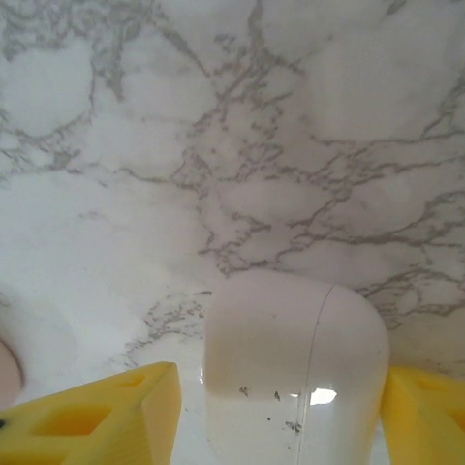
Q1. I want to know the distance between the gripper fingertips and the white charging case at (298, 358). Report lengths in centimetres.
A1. 1.6 cm

